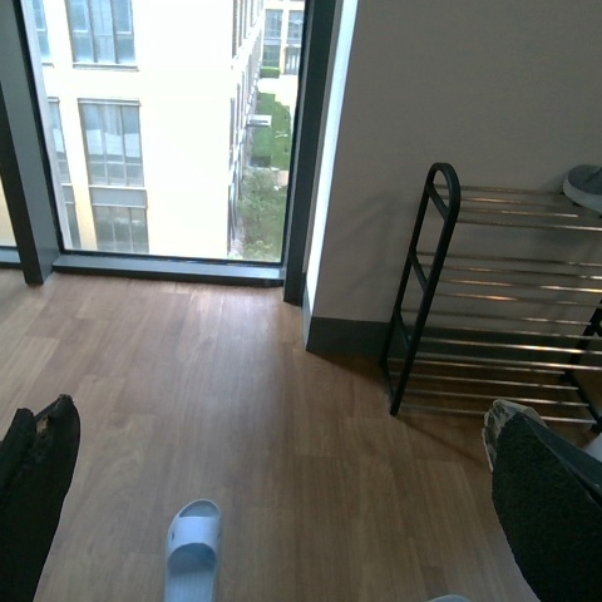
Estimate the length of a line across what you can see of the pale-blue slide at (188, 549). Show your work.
Actual size ≈ 7.5 cm
Endpoints: (165, 549), (218, 551)
Apparent size = sqrt((218 - 165)^2 + (551 - 549)^2) = 53 px
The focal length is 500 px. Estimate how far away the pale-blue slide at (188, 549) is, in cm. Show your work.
Depth = focal length * actual size / apparent size = 500 * 7.5 / 53 = 70.8 cm
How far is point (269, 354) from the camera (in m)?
1.211
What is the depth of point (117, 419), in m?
1.025
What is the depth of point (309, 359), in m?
1.191
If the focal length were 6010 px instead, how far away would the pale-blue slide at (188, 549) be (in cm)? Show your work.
Depth = focal length * actual size / apparent size = 6010 * 7.5 / 53 = 850.5 cm
